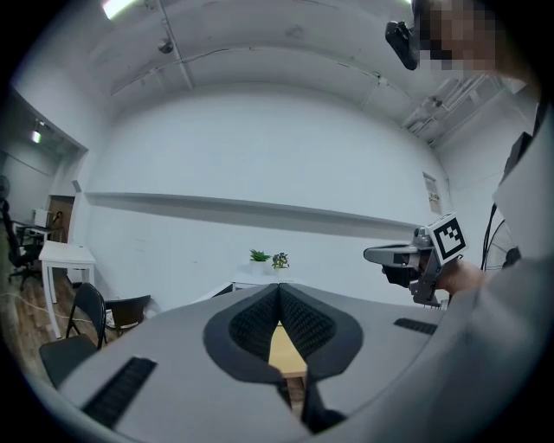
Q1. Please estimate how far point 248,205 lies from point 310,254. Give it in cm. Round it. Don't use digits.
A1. sixty-four centimetres

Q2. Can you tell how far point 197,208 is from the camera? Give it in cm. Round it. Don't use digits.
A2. one hundred one centimetres

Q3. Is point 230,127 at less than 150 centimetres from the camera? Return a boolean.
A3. true

